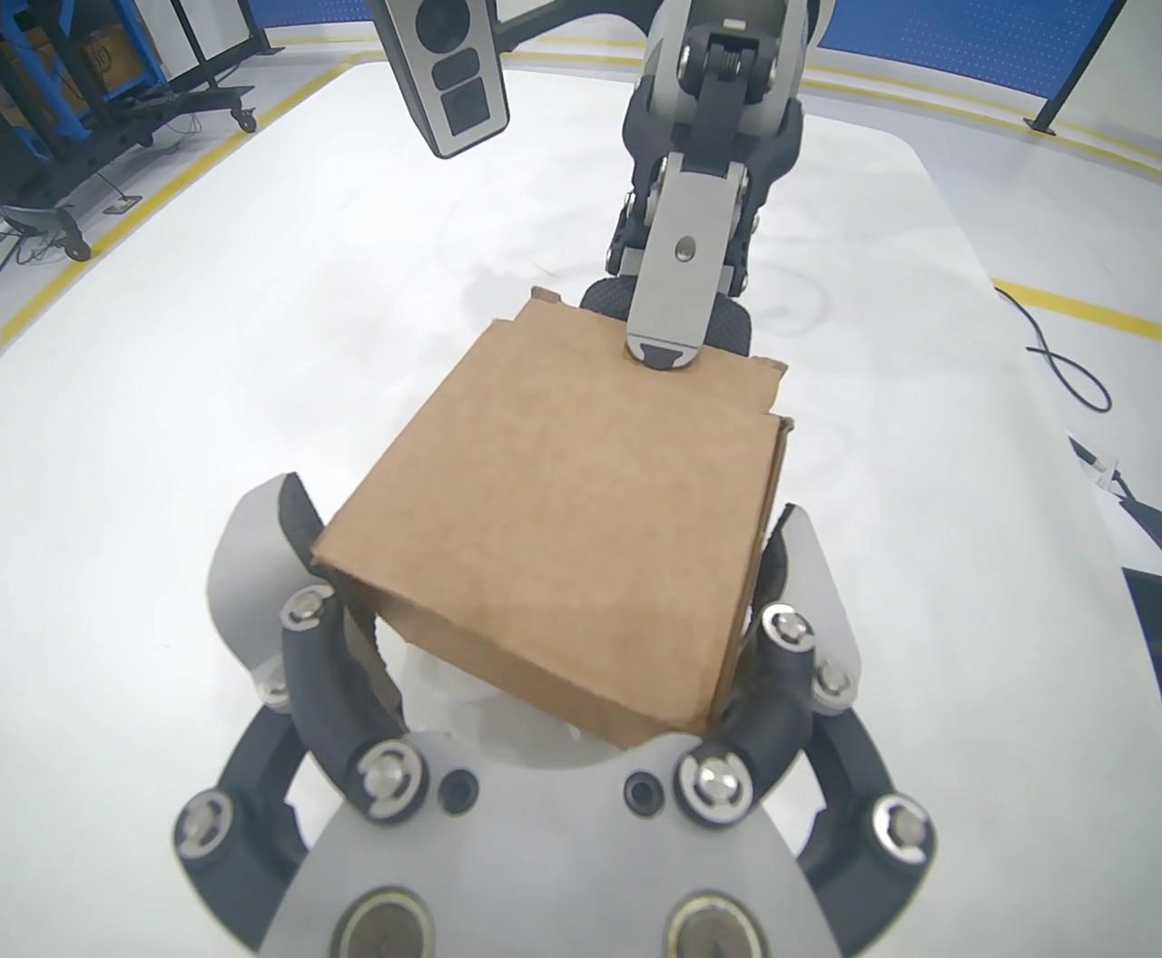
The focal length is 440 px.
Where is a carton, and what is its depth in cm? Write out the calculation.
Position in the image: (563, 509)
Edges: (381, 456), (756, 572)
Span in pixels = √((756 − 381)² + (572 − 456)²) = 393 px
Actual span ≈ 8.6 cm
Distance = focal length × actual span ÷ span in pixels = 440 × 8.6 ÷ 393 = 9.6 cm
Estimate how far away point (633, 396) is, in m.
0.11
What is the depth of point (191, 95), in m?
1.66
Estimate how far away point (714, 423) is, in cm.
10.8
